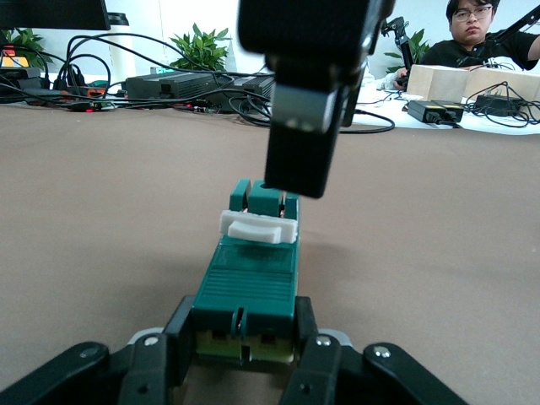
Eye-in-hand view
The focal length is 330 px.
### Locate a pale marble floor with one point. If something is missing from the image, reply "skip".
skip

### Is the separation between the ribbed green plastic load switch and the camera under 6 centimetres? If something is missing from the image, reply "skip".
No.

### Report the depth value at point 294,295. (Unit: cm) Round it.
Around 14 centimetres.

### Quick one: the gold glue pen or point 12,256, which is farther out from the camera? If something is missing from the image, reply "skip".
skip

